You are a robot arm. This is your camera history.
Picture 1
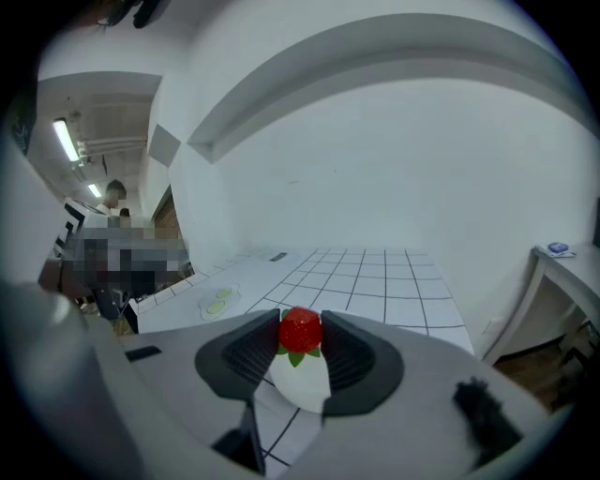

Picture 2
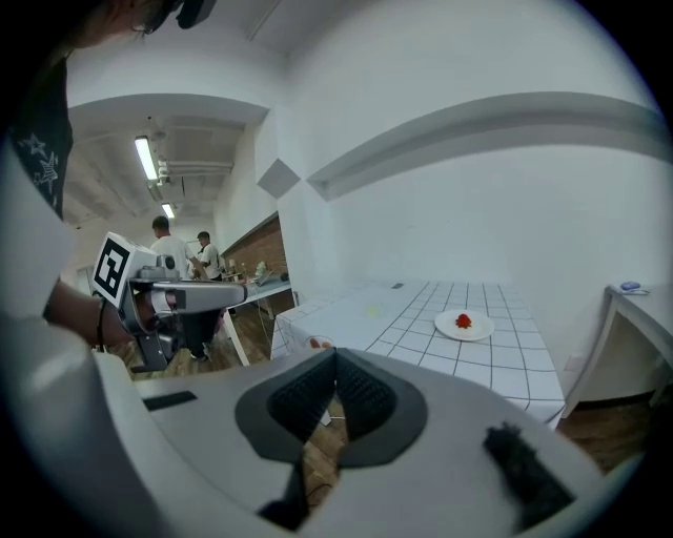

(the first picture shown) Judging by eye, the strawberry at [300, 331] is 9.7 centimetres from the camera.
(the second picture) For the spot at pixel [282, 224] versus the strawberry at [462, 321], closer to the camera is the strawberry at [462, 321].
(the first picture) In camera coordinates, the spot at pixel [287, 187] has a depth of 56.3 centimetres.
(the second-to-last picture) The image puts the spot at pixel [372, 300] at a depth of 23.9 centimetres.
